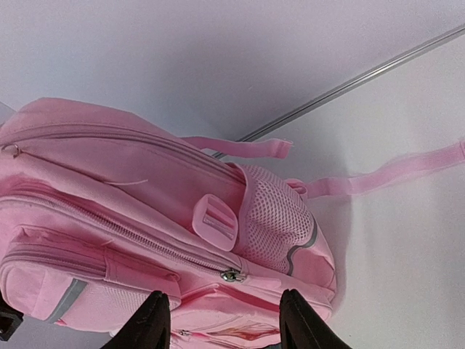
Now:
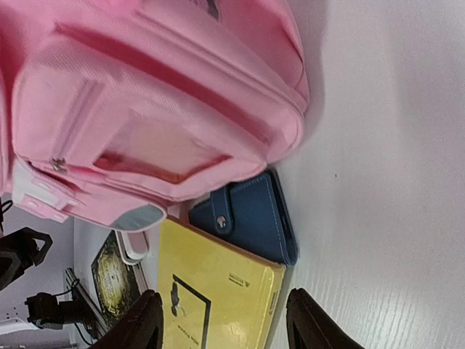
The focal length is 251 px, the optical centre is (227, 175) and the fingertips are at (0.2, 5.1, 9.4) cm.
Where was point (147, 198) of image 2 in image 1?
[227, 347]
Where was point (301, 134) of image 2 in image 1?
[330, 315]
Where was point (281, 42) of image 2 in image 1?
[322, 266]
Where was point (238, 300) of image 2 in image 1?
out of view
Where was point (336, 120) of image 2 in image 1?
[353, 302]
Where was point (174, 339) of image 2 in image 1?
out of view
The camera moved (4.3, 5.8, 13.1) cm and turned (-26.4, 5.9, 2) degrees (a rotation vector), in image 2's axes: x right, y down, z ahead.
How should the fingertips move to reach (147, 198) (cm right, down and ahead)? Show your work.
In image 1: (227, 347)
Lens distortion: too large to triangulate
Estimated depth ≈ 21.2 cm
Right of the camera ≈ -7.0 cm
Down from the camera ≈ 2.1 cm
Offset = (right, down, depth) - fingertips = (-7.0, 2.1, 21.2) - (0.2, 5.1, 9.4) = (-7.2, -3.0, 11.8) cm
Between the fingers? no
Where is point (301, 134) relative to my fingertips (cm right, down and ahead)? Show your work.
In image 1: (330, 315)
Lens distortion: too large to triangulate
Estimated depth ≈ 16.6 cm
Right of the camera ≈ 5.1 cm
Down from the camera ≈ -2.8 cm
Offset = (right, down, depth) - fingertips = (5.1, -2.8, 16.6) - (0.2, 5.1, 9.4) = (4.9, -7.9, 7.2) cm
Between the fingers? no
